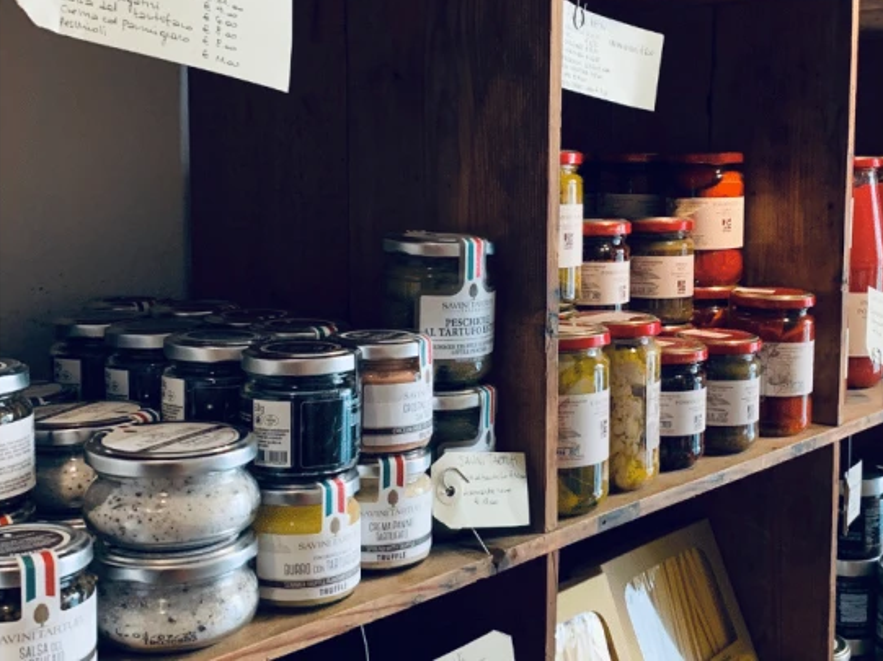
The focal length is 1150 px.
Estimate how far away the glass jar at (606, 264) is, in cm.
131.5
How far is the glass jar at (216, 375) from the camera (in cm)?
94.2
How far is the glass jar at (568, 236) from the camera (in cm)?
124.1
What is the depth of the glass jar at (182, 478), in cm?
79.5
